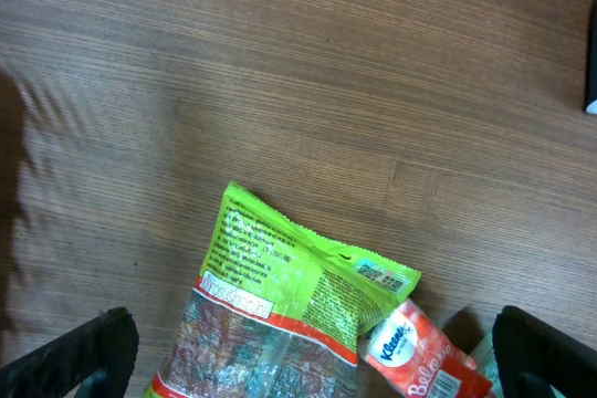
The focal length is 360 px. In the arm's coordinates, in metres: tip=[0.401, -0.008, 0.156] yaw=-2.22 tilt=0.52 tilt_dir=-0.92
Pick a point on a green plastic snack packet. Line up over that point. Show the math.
Green plastic snack packet: at (295, 291)
Spot straight below the gripper: (284, 262)
Gap right in the image ≈ 0.008 m
Gap up in the image ≈ -0.017 m
Image right, in the arm's axes = (cos(yaw), sin(yaw)) = (cos(-2.22), sin(-2.22)) = (-0.605, -0.797)
Image up, in the arm's axes = (-sin(yaw), cos(yaw)) = (0.797, -0.605)
Move = gap right · image right + gap up · image up = 0.008 · (-0.605, -0.797) + (-0.017) · (0.797, -0.605) = (-0.018, 0.004) m
New position = tip + move = (0.401, -0.008) + (-0.018, 0.004) = (0.383, -0.004) m
Length of the move = √((-0.018)² + 0.004²) = 0.018 m
Already lined up (within 0.02 m)? 0.018 < 0.02, so yes
